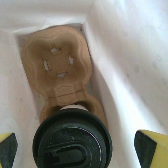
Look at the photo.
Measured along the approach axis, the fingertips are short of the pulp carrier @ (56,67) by seventeen centimetres.
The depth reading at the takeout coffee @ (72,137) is fourteen centimetres.
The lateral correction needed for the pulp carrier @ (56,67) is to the left.
